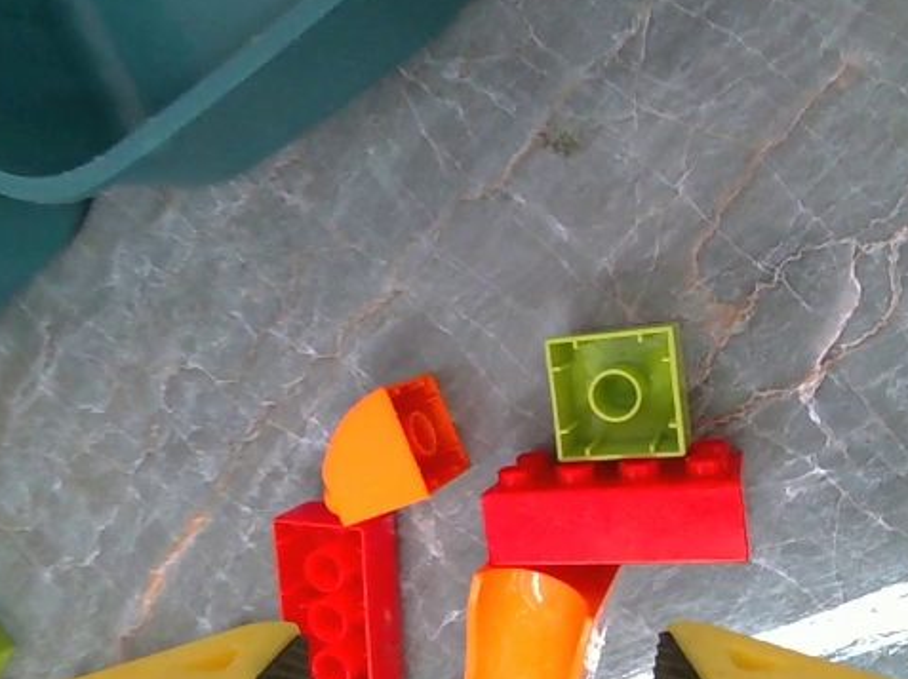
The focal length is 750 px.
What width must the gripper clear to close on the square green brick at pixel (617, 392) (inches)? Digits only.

1.3

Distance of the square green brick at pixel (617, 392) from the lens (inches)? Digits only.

7.4

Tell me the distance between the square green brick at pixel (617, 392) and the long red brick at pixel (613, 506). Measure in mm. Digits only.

29

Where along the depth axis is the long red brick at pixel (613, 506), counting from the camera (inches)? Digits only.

7.0

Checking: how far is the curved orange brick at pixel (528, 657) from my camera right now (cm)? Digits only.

19.6

